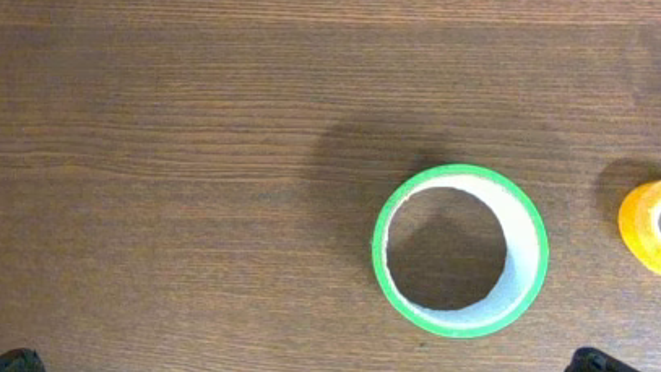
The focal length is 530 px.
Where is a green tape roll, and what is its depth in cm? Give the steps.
Location: (475, 322)
Endpoints: (398, 189), (521, 312)
Size in the image = √((521 - 398)² + (312 - 189)²) = 174 px
Physical size ≈ 8.8 cm
Distance from the camera = focal length · physical size / size in the image = 530 · 8.8 / 174 = 26.8 cm
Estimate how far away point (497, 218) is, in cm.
31.9
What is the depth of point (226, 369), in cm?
32.6
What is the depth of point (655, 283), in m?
0.310
